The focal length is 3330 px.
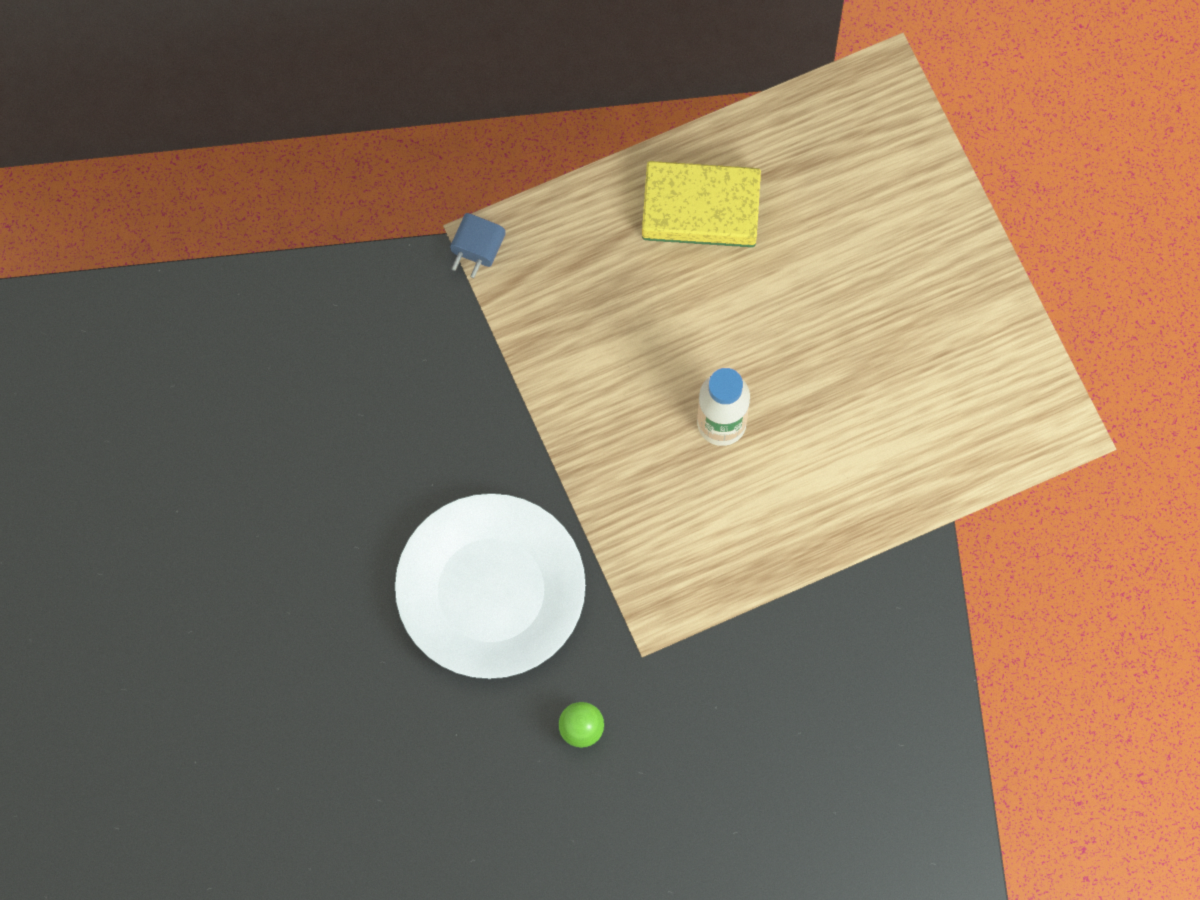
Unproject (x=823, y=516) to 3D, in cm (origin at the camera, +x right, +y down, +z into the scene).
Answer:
(20.1, 6.0, 300.4)

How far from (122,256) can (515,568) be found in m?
0.917

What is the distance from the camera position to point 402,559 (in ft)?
9.758

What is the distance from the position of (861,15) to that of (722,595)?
1.041 metres

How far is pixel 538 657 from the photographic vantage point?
9.679ft

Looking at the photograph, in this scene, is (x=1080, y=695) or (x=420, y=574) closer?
(x=420, y=574)

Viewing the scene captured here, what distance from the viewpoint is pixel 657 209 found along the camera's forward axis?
10.028 feet

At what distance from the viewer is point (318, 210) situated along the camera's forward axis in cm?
373.1

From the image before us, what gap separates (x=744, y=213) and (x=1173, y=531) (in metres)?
0.810

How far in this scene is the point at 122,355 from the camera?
305.2 centimetres

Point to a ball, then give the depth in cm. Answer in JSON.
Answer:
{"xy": [581, 724], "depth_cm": 291.3}

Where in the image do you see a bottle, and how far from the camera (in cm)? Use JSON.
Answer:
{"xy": [723, 407], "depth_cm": 293.3}

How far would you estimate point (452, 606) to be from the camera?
9.777 feet

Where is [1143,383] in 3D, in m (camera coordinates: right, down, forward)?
(0.598, -0.073, 3.670)

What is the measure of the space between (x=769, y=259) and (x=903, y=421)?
19.7 centimetres

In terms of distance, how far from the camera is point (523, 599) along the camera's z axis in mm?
2982

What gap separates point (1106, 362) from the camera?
12.063ft

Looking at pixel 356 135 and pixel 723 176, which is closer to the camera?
pixel 723 176
